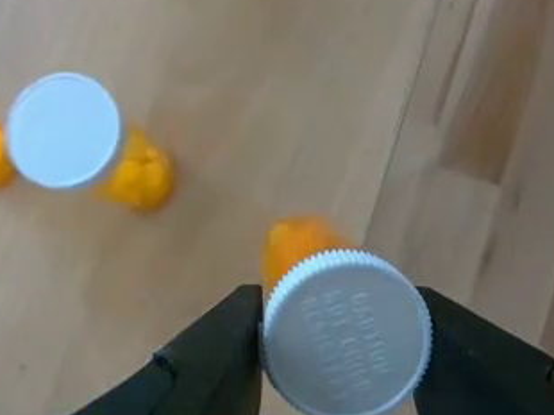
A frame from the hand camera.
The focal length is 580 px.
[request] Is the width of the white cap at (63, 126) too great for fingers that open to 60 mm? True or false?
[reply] false
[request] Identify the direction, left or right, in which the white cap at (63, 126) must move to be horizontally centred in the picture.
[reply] right
